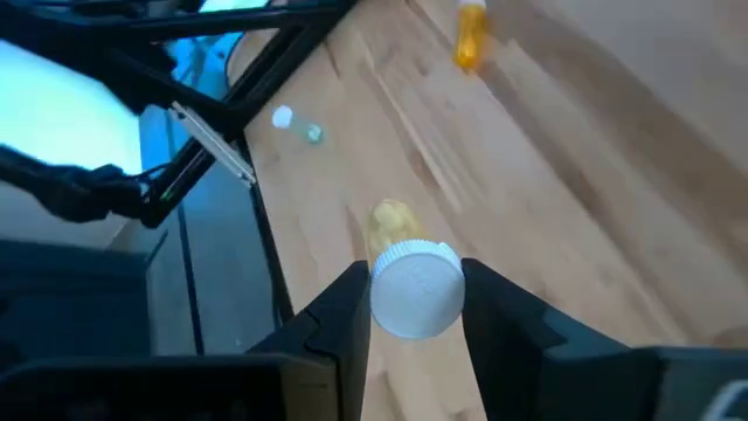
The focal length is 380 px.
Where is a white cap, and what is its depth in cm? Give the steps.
Pixel: (416, 273)
Endpoints: (417, 240), (417, 338)
Size in pixels = 338 - 240 = 98 px
Real size ≈ 2.8 cm
Distance = focal length * real size / size in pixels = 380 * 2.8 / 98 = 10.9 cm
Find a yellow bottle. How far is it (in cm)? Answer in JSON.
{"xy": [471, 33], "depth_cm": 36.4}
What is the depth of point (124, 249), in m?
2.371
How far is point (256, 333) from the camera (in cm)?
167.0
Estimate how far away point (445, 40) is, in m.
0.397
